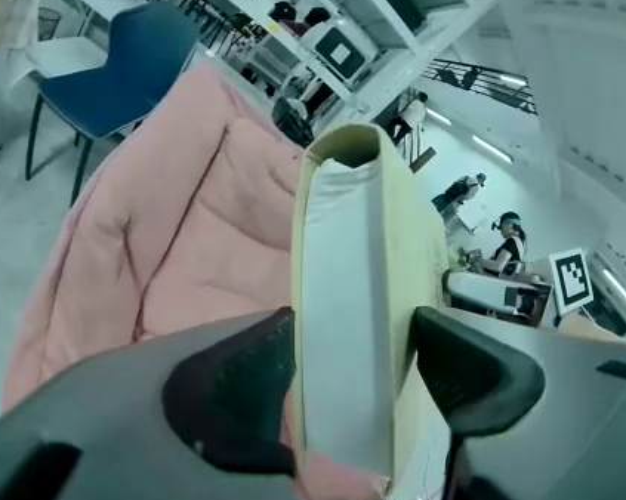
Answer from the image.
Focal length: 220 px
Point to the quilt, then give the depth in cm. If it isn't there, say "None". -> [173, 231], 40.2 centimeters
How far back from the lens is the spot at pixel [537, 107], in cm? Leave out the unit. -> 131.9
